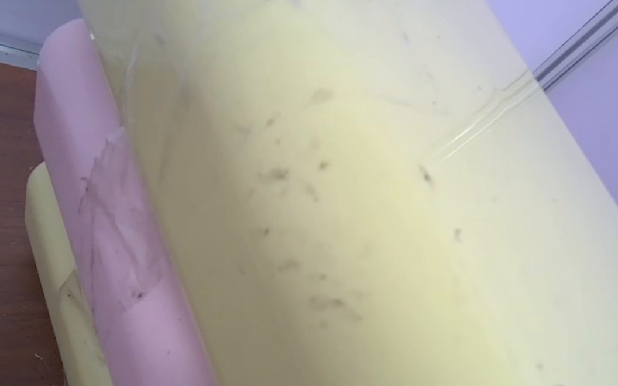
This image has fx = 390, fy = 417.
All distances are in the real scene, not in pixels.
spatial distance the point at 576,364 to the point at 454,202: 0.04 m
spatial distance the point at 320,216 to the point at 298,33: 0.04 m
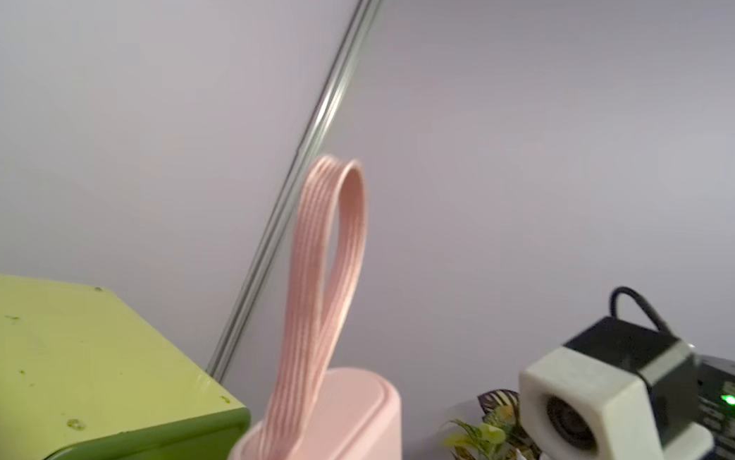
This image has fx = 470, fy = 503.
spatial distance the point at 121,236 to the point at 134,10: 0.30 m
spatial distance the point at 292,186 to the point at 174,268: 0.29 m
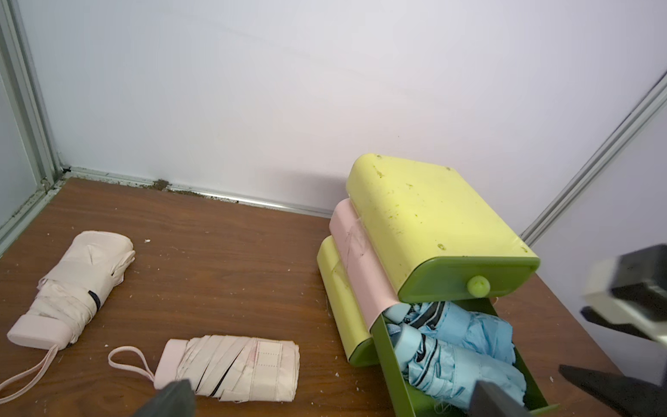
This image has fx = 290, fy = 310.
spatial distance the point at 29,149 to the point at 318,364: 0.58 m
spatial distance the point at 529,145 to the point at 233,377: 0.77 m
